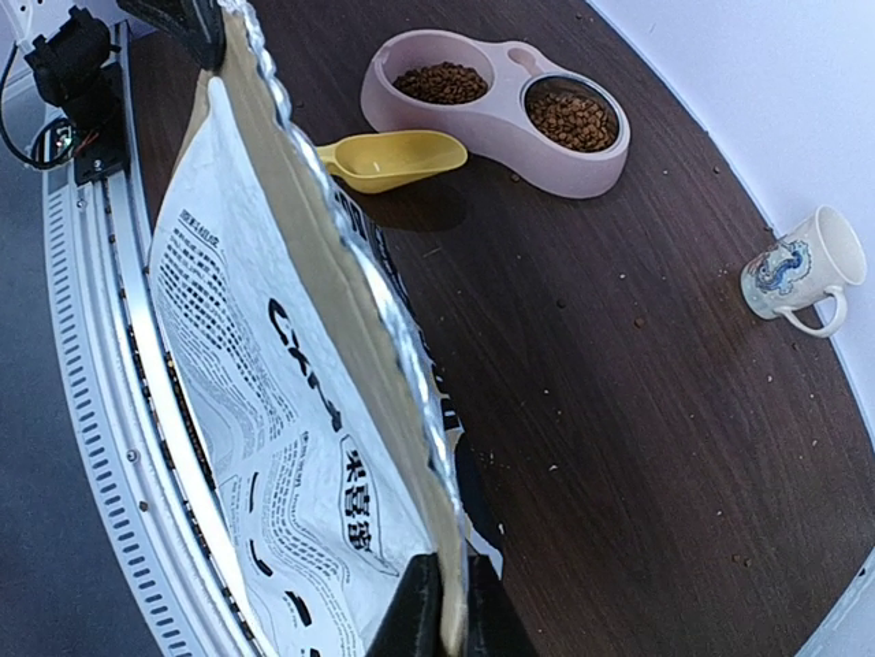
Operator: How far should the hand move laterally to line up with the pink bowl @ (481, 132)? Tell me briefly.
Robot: Maybe 1.4 in to the right.
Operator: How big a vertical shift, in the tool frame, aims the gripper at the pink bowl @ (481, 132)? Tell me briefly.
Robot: 3.5 in up in the tool frame.
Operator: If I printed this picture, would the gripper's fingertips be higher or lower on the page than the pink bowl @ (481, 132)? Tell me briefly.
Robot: In the picture, the gripper's fingertips appear lower than the pink bowl @ (481, 132).
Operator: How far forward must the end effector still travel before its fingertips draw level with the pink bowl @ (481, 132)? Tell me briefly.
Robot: The pink bowl @ (481, 132) is 16.5 in ahead.
